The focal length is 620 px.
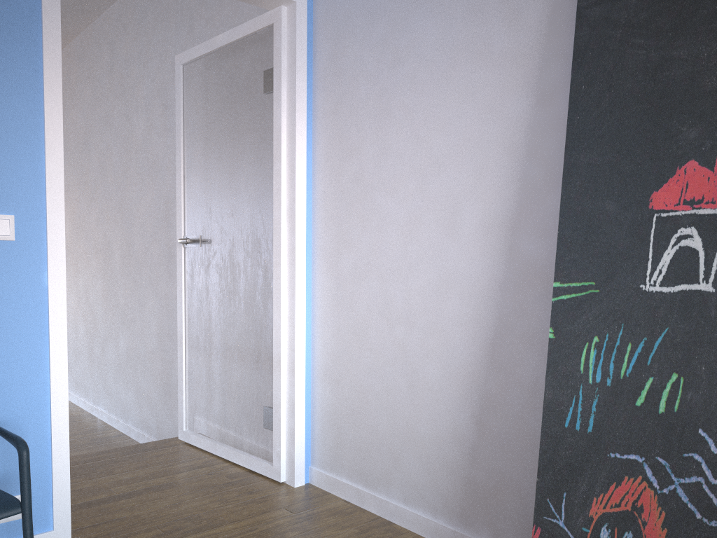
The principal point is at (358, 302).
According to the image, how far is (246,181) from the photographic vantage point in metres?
2.88

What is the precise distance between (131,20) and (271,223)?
242 centimetres

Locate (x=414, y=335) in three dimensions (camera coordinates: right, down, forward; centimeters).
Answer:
(20, 12, 226)

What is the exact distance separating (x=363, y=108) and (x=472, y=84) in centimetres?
54

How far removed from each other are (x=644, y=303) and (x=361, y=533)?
1337 mm

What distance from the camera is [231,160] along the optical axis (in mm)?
2961

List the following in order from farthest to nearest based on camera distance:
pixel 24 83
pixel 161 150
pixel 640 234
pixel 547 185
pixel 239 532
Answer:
pixel 161 150 → pixel 239 532 → pixel 24 83 → pixel 547 185 → pixel 640 234

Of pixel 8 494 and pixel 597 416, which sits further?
pixel 8 494

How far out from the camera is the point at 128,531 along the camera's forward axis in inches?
89.2

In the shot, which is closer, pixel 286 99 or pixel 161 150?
pixel 286 99

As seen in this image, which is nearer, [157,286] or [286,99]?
[286,99]

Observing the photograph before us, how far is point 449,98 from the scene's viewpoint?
2093mm

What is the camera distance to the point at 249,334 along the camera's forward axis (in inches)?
114

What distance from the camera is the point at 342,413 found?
2.60 m

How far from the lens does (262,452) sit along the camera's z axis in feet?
9.41

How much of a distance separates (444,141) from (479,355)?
0.73 metres

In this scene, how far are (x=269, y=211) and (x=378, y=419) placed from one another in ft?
3.42

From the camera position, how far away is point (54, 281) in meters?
2.04

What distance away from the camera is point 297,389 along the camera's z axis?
2.70m

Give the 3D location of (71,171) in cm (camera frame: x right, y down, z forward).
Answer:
(-247, -113, 535)

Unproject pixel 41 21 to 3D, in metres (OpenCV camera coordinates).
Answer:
(-1.01, -0.90, 1.98)

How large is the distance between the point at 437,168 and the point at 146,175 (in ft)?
8.53

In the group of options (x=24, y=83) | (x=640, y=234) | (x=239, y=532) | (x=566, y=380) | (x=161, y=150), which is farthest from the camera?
(x=161, y=150)
